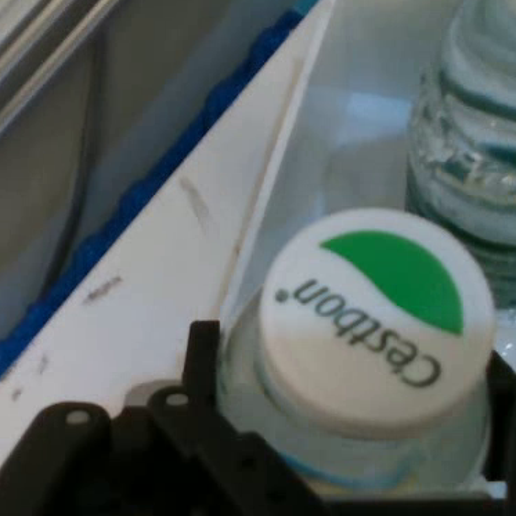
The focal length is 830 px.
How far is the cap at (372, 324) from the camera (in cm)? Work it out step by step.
Physical size: about 3.6 cm
Edge pixels: (260, 324), (494, 324)
Size in pixels = 494 - 260 = 234 px
Depth = focal length * physical size / size in pixels = 830 * 3.6 / 234 = 12.8 cm
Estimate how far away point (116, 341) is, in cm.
34.5
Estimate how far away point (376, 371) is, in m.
0.13
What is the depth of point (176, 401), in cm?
13.7
